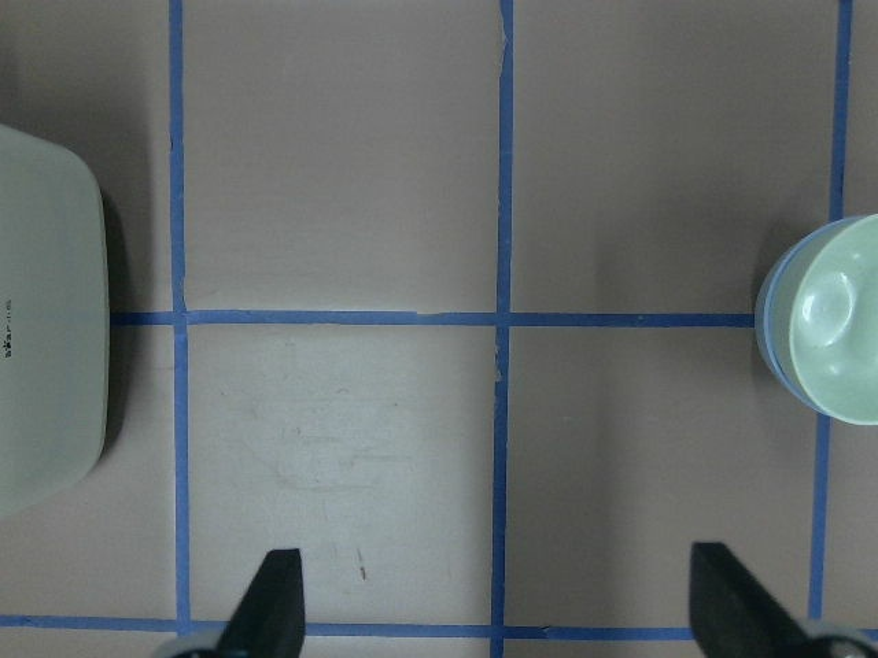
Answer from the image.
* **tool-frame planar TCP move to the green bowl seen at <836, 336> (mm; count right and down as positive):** (+266, -20)
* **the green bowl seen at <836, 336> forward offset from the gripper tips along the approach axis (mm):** 300
